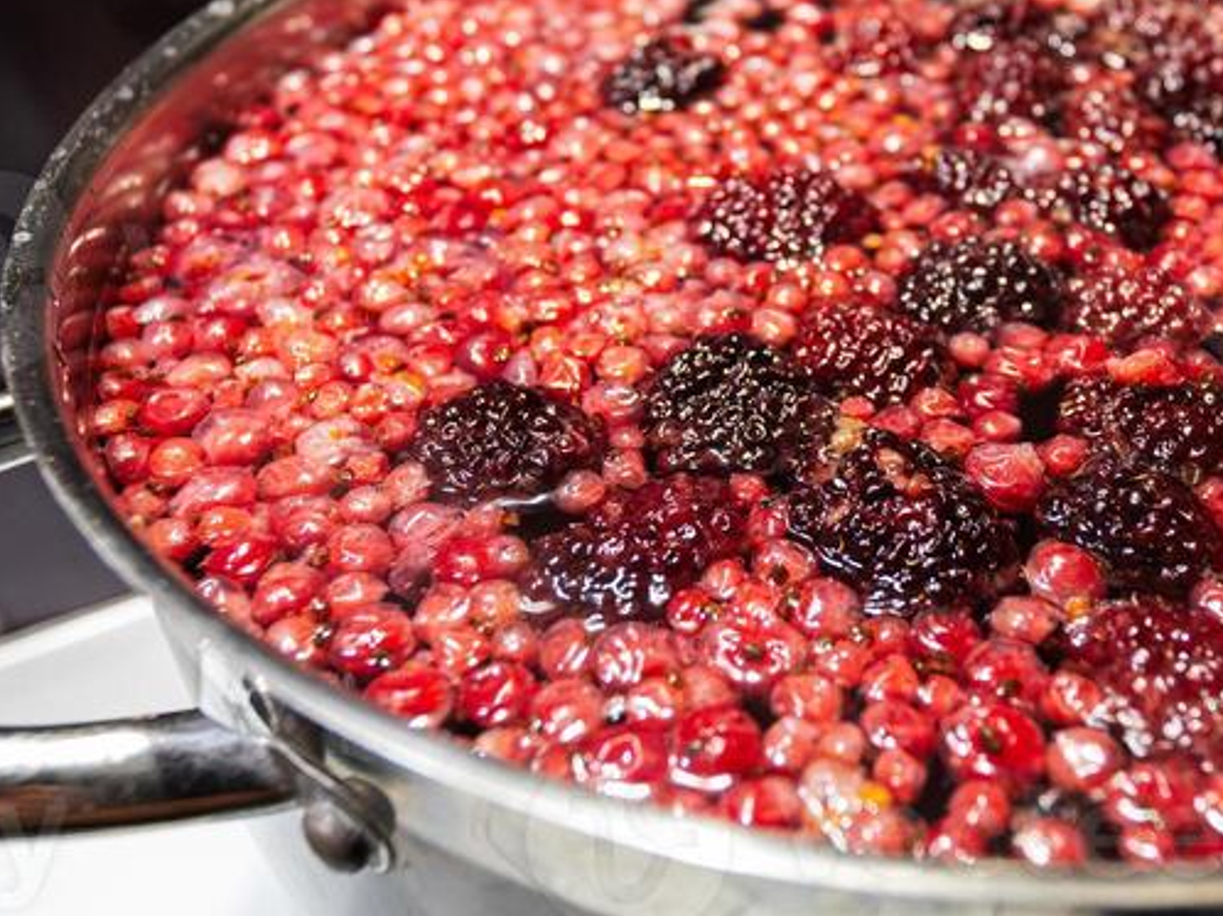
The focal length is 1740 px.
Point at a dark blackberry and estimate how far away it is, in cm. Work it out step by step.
Position in the image: (900, 524)
Opposite edges: (796, 487), (1008, 563)
Apparent span = sqrt((1008 - 796)^2 + (563 - 487)^2) = 225 px
Physical span: about 3.1 cm
Distance = focal length * physical span / apparent span = 1740 * 3.1 / 225 = 24.0 cm
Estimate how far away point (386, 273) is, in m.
0.287
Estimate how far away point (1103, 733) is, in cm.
21.6
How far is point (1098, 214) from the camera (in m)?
0.300
